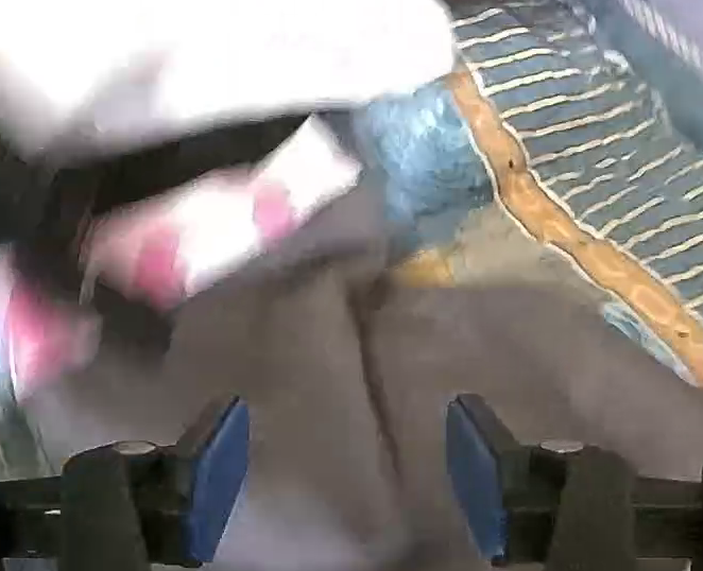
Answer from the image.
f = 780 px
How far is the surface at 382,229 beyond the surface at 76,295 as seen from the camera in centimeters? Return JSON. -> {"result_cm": 6.1}
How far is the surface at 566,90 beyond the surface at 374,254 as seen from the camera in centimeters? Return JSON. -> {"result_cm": 10.6}
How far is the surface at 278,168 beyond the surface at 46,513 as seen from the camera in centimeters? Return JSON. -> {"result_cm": 22.7}
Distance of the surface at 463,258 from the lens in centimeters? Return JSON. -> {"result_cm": 35.3}
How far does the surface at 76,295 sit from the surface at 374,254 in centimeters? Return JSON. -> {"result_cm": 11.8}
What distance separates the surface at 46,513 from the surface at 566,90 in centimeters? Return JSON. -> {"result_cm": 39.7}
